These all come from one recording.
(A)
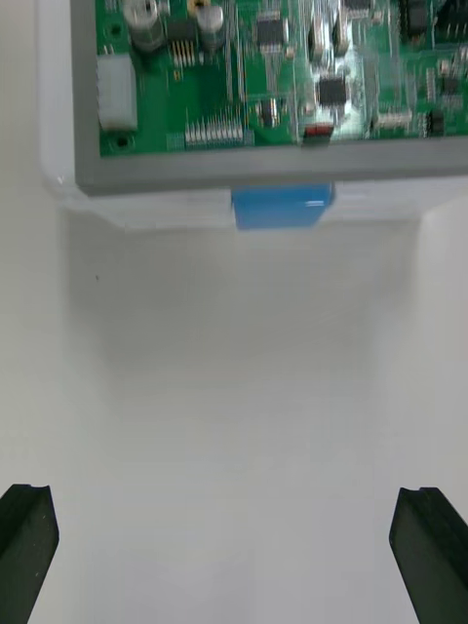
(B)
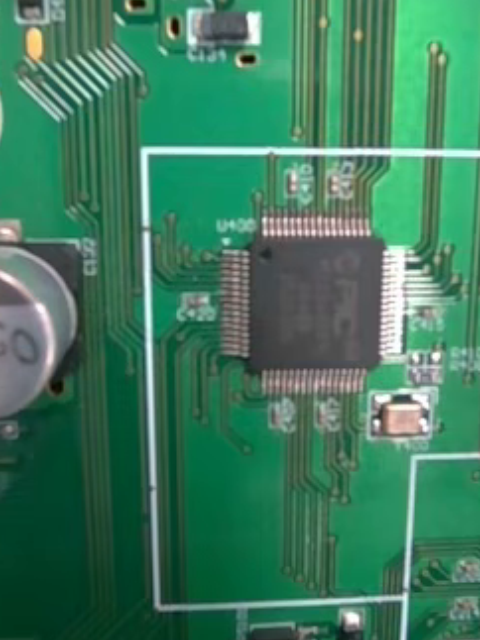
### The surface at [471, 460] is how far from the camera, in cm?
roughly 6.1 cm

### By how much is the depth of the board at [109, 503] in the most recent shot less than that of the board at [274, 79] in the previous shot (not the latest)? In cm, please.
8.4 cm

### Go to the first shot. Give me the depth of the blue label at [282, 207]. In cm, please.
roughly 19.2 cm

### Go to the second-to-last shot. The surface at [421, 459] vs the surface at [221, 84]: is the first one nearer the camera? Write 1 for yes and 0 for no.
0

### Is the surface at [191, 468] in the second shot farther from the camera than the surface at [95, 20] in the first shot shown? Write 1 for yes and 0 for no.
0

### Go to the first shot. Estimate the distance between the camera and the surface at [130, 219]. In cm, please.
roughly 25.7 cm

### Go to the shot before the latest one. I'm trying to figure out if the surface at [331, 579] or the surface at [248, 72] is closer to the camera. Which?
the surface at [248, 72]

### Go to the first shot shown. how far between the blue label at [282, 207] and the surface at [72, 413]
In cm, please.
roughly 21.6 cm

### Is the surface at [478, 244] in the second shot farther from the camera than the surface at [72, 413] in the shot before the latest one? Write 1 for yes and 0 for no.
0

